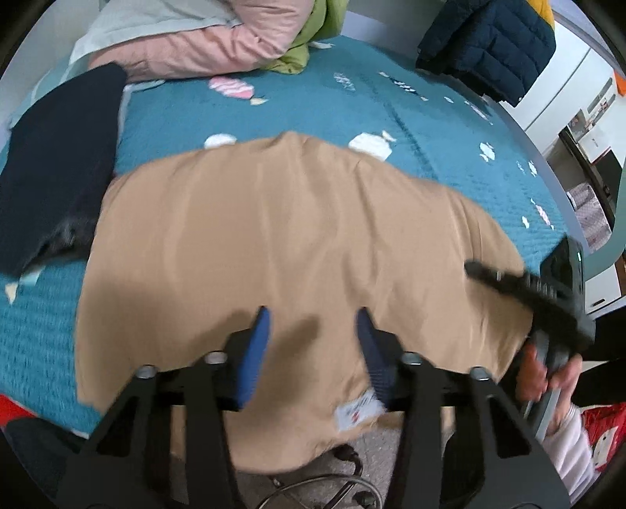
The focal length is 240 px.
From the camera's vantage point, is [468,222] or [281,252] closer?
[281,252]

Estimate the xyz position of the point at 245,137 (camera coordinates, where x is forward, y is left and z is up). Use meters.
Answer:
(0.299, 0.095, 0.160)

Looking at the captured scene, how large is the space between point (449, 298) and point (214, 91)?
1.536ft

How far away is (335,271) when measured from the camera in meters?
0.17

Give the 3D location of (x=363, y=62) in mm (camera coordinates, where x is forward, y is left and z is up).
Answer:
(583, -161, 610)

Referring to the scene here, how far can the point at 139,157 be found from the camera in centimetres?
24.0

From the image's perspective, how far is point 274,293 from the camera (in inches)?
6.21

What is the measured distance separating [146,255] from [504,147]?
1.08m

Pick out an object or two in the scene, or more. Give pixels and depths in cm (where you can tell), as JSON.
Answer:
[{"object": "large tan garment", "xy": [282, 243], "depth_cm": 16.9}, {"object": "folded dark garment", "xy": [55, 176]}, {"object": "white label", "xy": [358, 411]}, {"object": "teal quilted bed", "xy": [313, 102], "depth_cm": 38.4}, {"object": "navy puffer jacket", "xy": [489, 43]}]

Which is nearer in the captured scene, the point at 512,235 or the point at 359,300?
the point at 359,300

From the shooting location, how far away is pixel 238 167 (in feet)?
0.61

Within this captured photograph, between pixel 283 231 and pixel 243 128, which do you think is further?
pixel 243 128

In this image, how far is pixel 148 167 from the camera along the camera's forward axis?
0.17 metres

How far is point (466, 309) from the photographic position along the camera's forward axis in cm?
19.7

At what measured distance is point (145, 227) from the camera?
0.496 feet

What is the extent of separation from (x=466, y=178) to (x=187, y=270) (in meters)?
0.52

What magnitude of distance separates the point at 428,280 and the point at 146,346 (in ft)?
0.74

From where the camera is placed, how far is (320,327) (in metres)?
0.16
